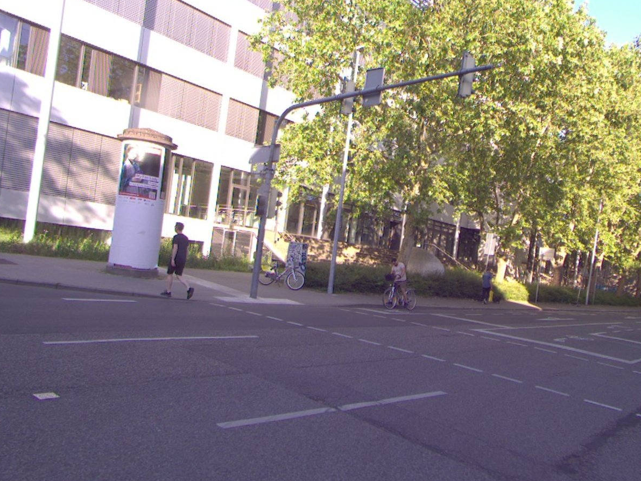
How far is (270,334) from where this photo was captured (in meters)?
9.24

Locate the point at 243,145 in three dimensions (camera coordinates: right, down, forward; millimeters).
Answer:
(-4365, -5311, 31934)

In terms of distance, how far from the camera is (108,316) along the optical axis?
9222mm

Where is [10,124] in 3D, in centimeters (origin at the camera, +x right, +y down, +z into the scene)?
(-1275, -462, 2396)

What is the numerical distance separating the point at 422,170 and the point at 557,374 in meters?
14.0

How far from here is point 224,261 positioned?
24557 millimetres

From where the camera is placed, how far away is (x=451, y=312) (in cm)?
1932

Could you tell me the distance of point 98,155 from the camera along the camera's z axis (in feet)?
87.1

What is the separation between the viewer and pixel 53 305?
9.82 metres

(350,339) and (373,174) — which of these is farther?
(373,174)

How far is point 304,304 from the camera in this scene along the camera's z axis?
51.9ft

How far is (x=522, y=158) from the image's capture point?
24485 millimetres

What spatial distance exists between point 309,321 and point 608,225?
40.8 m

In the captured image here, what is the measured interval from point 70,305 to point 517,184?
23.6 meters

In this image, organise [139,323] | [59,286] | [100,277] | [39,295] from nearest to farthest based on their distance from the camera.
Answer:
[139,323] < [39,295] < [59,286] < [100,277]

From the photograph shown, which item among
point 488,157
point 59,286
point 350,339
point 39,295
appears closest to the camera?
point 350,339

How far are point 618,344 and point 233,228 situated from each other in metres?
20.9

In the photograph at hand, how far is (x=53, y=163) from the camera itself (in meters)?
25.2

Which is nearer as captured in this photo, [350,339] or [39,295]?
[350,339]

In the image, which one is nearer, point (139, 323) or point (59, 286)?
point (139, 323)

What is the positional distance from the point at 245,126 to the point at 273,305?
19.4m

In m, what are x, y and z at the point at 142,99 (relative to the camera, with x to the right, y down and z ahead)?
(-8.69, -6.72, 27.89)

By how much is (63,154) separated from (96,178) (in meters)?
1.67
